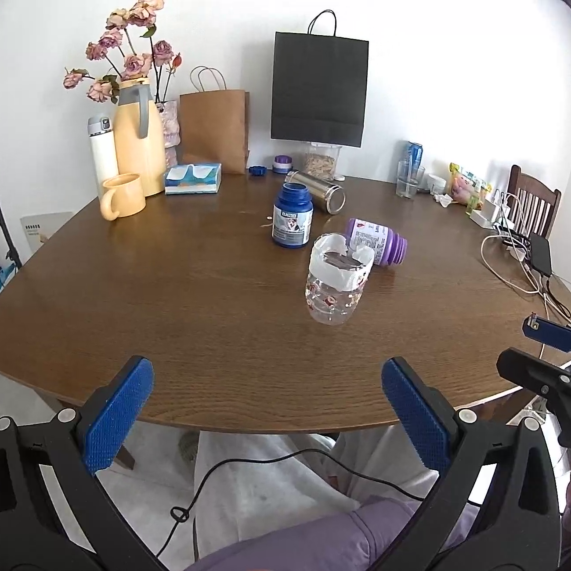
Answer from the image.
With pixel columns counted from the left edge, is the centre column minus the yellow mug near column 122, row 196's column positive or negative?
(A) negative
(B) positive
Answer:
B
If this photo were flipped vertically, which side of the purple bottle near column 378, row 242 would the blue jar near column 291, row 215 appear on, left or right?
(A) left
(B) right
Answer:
A
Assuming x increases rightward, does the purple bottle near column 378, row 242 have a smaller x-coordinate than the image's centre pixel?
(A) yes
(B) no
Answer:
B
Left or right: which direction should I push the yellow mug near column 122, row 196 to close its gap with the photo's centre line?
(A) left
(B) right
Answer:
B
